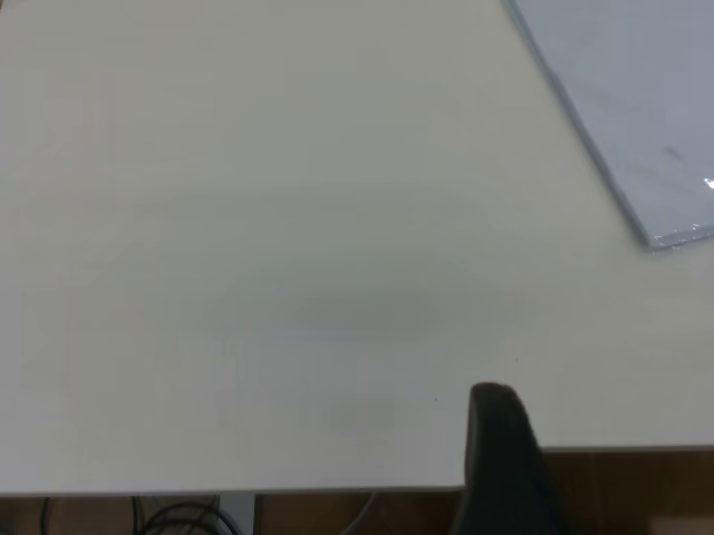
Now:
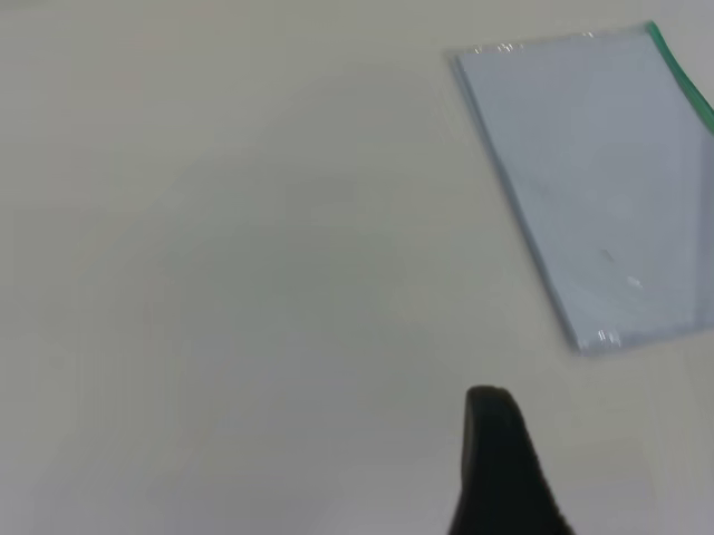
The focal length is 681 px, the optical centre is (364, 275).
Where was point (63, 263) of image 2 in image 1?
[134, 208]
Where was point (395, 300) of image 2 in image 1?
[455, 214]
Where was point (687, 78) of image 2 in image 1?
out of view
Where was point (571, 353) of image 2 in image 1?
[643, 249]
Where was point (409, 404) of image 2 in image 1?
[479, 311]
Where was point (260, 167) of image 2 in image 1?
[311, 103]
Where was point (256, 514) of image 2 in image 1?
[336, 422]
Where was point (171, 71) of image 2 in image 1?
[218, 24]
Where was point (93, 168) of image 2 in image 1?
[154, 120]
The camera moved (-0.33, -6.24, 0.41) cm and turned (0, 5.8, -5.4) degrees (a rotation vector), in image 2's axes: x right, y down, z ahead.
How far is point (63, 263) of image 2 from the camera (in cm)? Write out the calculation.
Same point in image 1: (134, 208)
Lens distortion: small
Corrected for the turn = (134, 208) rotated by (0, -5.8, 5.4) degrees = (62, 180)
Parallax in y = 180 - 263 = -83 px
Pixels from centre = 180 - 275 = -95 px
Depth = (focal length · move down - pixels from centre · move ahead) / parallax = (681 · (-6.24) - (-95) · 0.41) / (-83) = (-4249.44 - (-38.95)) / (-83) = -4210.49 / (-83) = 50.7 cm
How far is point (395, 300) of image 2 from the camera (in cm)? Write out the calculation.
Same point in image 1: (455, 214)
Lens distortion: small
Corrected for the turn = (455, 214) rotated by (0, -5.8, 5.4) degrees = (391, 220)
Parallax in y = 220 - 300 = -80 px
Pixels from centre = 220 - 275 = -55 px
Depth = (focal length · move down - pixels from centre · move ahead) / parallax = (681 · (-6.24) - (-55) · 0.41) / (-80) = (-4249.44 - (-22.55)) / (-80) = -4226.89 / (-80) = 52.8 cm
